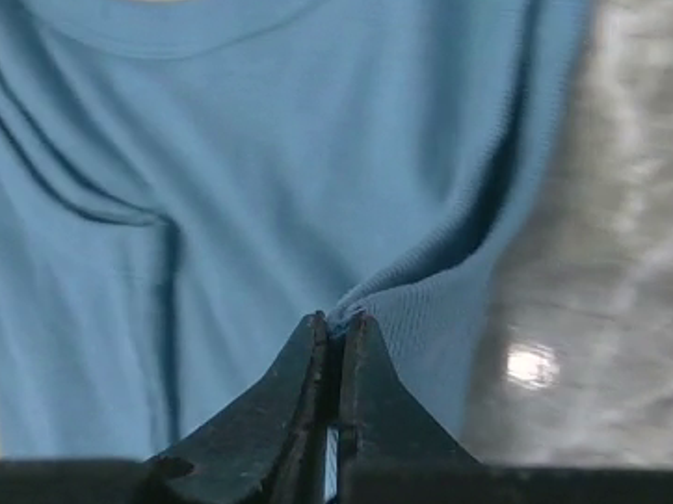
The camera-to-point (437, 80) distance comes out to 0.201 meters.
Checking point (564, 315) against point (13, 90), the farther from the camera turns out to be point (13, 90).
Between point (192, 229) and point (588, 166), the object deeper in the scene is point (192, 229).
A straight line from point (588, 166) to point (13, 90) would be 0.199 meters long.
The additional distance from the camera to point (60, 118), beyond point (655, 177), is 0.067 meters.
